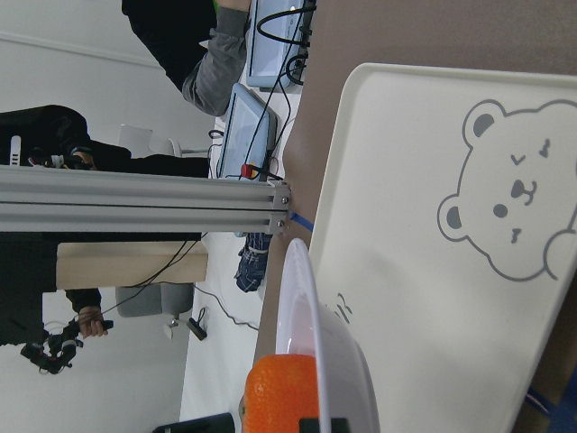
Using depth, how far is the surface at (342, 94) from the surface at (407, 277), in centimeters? 19.8 centimeters
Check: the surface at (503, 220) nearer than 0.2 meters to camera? No
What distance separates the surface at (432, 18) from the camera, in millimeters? 342 millimeters
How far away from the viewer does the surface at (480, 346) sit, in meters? 0.293 meters
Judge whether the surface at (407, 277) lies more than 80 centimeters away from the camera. No
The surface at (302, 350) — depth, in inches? 10.7 inches
